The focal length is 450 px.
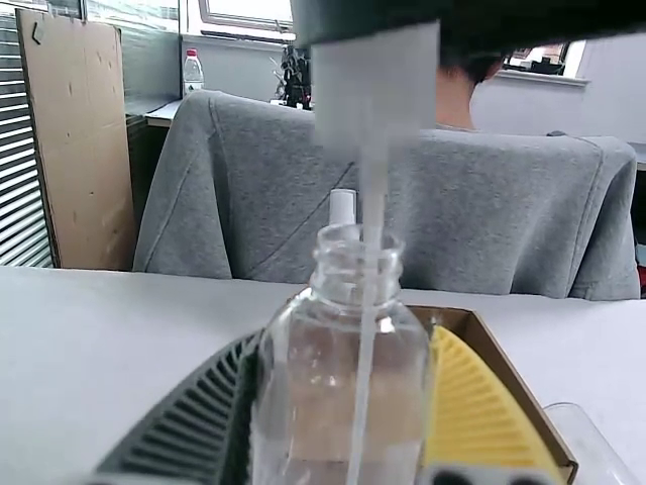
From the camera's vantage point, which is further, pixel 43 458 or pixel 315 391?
pixel 43 458

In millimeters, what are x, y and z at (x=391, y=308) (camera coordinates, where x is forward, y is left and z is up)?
(103, -15, -14)

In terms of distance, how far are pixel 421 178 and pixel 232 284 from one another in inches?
10.32

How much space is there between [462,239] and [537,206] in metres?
0.098

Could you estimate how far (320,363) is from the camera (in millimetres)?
99

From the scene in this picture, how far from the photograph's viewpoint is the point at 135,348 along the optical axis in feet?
1.395

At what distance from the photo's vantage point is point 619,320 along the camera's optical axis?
0.559 meters

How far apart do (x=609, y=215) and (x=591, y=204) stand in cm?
4.5

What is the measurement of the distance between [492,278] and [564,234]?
0.106m

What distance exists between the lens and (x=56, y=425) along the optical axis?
1.109 ft

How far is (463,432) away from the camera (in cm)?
8.8

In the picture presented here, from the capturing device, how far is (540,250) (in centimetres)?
60.8

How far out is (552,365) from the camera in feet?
1.544

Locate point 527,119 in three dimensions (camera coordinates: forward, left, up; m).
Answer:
(3.029, -1.341, 0.829)

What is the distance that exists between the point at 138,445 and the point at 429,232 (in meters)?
0.536

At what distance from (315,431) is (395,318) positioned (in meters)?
0.031

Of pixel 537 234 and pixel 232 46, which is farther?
pixel 232 46

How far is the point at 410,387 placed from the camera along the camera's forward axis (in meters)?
0.102

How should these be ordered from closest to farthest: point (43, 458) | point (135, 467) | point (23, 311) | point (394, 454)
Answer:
1. point (135, 467)
2. point (394, 454)
3. point (43, 458)
4. point (23, 311)

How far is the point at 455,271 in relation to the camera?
2.009 ft

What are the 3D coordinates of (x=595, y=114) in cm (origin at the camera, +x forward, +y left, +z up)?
(296.2, -175.0, 84.5)

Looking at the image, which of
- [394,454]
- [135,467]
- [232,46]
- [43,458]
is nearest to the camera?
[135,467]
